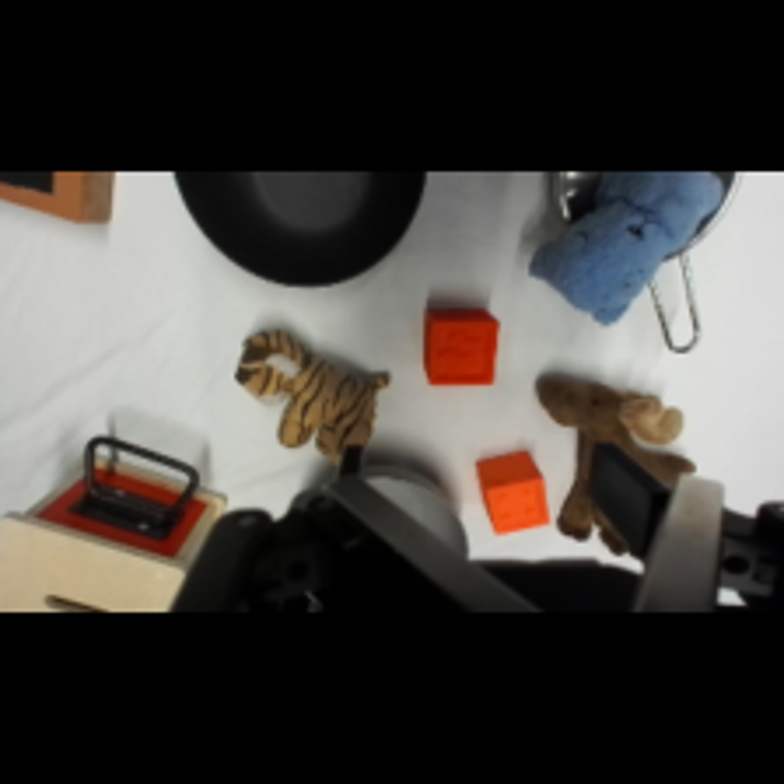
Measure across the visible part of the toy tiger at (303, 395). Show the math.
True size: about 12.8 cm
Opposite edges: (238, 369), (374, 425)
Apparent size = sqrt((374 - 238)^2 + (425 - 369)^2) = 147 px
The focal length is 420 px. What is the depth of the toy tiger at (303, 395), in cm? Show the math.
Distance from the camera = focal length * true size / apparent size = 420 * 12.8 / 147 = 36.6 cm
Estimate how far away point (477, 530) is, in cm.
48.9
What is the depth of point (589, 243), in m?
0.29
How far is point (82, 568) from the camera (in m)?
0.37
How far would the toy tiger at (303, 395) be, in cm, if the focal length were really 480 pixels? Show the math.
Distance from the camera = focal length * true size / apparent size = 480 * 12.8 / 147 = 41.8 cm
